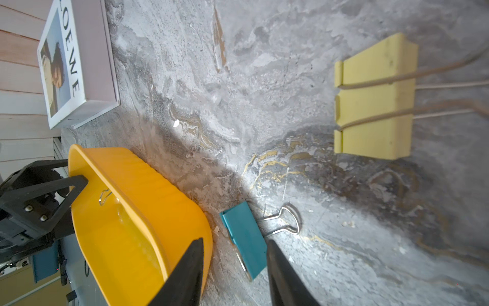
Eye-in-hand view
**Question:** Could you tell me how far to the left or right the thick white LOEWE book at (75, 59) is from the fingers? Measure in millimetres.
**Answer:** left 230 mm

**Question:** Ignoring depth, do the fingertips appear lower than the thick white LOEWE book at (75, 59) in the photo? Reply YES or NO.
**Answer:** YES

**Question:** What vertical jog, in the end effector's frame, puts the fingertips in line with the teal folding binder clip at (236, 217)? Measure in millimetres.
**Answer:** down 22 mm

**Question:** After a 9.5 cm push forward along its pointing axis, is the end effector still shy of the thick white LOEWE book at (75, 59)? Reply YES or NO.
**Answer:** YES

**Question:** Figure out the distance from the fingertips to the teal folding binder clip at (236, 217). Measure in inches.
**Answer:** 1.9 in

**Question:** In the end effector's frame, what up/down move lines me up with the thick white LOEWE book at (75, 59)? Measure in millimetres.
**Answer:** up 89 mm

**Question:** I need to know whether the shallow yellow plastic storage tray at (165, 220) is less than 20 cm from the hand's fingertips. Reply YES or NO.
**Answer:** YES

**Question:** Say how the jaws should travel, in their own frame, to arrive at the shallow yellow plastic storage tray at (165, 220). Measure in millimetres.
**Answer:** left 62 mm, down 32 mm and forward 48 mm

